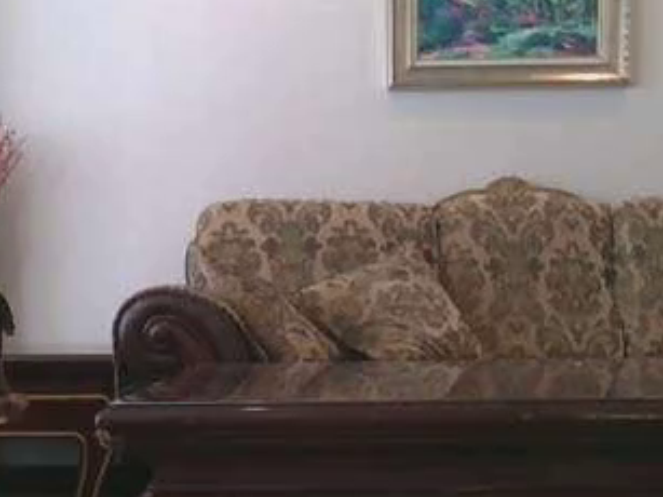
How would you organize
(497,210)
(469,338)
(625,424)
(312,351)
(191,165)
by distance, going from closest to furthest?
(625,424) < (312,351) < (469,338) < (497,210) < (191,165)

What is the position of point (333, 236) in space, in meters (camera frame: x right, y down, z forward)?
(0.003, -0.030, 2.587)

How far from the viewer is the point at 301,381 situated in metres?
1.04

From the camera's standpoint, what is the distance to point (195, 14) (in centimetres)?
294.0

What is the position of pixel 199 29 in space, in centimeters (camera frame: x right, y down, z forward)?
(-44.7, -73.0, 293.6)

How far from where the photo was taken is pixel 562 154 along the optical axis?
2.96 meters

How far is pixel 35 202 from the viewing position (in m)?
2.85

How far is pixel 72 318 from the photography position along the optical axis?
2819 mm

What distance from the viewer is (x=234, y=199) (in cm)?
264.1

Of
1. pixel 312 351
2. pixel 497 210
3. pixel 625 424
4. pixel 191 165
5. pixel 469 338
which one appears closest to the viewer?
pixel 625 424

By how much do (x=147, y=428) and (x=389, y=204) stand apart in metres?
1.96

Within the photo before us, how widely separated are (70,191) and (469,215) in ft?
4.33

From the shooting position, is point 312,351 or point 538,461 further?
point 312,351

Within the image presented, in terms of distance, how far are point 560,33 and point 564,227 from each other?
72.8 centimetres

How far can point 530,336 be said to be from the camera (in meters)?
2.55

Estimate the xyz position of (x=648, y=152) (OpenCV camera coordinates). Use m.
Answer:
(1.045, -0.308, 2.977)

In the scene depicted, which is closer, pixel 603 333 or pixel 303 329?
pixel 303 329

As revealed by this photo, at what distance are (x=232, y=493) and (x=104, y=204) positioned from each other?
7.287 feet

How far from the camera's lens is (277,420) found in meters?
0.76

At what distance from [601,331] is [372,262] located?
27.76 inches

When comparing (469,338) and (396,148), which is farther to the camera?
(396,148)

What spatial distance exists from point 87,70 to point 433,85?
1.16 meters

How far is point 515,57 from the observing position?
2.98 metres
